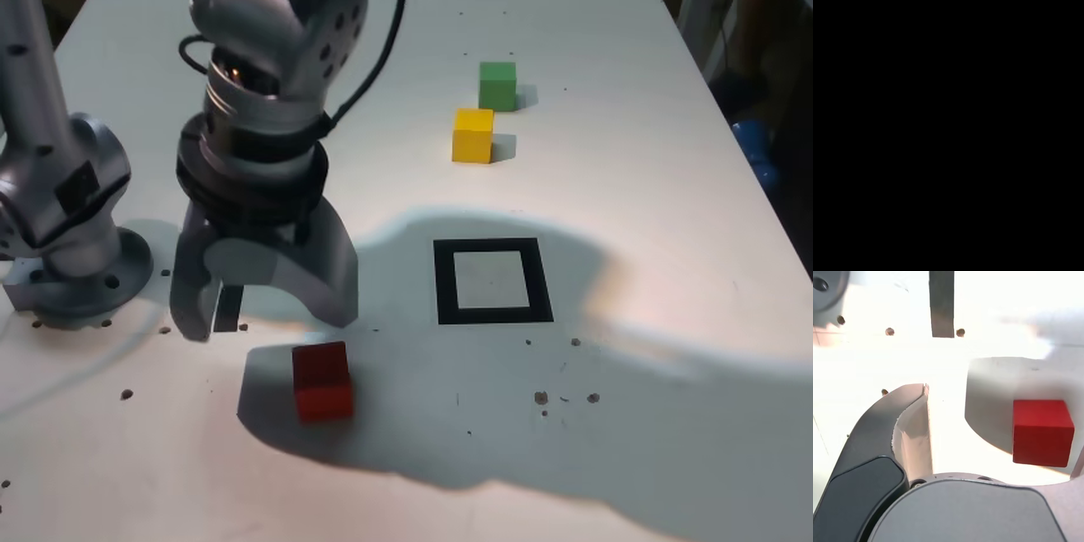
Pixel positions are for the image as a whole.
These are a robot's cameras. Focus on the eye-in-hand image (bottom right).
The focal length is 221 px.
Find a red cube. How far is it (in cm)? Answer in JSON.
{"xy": [1042, 432], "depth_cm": 16.4}
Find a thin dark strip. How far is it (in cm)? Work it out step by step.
Location: (941, 304)
Endpoints: (930, 304), (953, 304)
Size in pixels = 953 - 930 = 23 px
True size ~ 1.9 cm
Depth = focal length * true size / size in pixels = 221 * 1.9 / 23 = 18.3 cm
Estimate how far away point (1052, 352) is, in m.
0.168
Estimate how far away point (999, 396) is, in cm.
20.1
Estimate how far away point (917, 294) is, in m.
0.177
